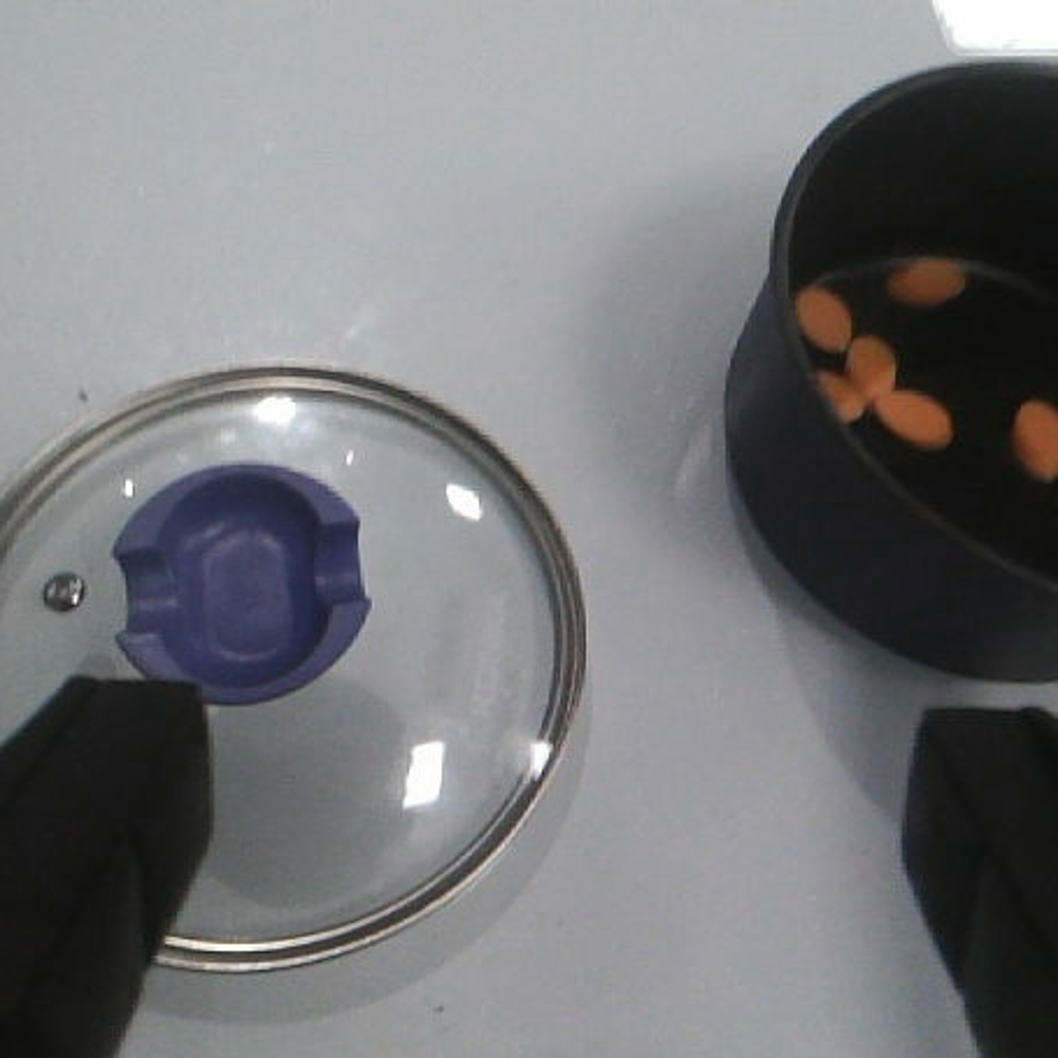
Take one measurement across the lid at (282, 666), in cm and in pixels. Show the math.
Actual size ≈ 17.4 cm
Edge pixels: (34, 461), (501, 846)
Size in the image = sqrt((501 - 34)^2 + (846 - 461)^2) = 605 px
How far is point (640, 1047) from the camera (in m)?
0.288
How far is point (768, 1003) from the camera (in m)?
0.296
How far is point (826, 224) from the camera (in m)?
0.355
